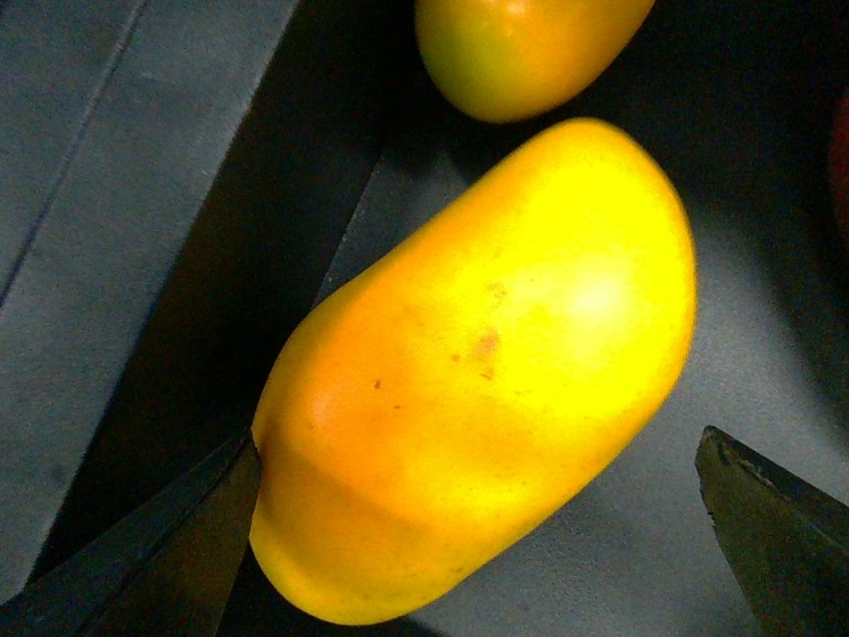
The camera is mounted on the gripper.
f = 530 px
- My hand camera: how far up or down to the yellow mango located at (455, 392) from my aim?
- Around 0.019 metres up, I think.
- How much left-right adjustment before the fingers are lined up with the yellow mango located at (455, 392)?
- 0.003 metres left, more or less.
